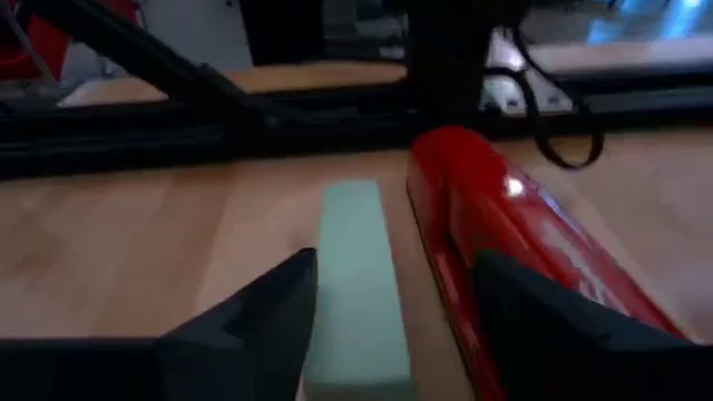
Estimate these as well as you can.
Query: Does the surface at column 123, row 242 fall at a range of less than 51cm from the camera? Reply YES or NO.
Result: YES
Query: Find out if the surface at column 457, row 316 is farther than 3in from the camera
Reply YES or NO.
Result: YES
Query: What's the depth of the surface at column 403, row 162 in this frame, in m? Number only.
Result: 0.242
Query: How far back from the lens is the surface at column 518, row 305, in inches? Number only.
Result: 3.1
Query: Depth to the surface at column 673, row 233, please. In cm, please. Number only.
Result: 18.2
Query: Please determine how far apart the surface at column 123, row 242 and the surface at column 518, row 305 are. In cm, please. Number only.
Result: 21.1
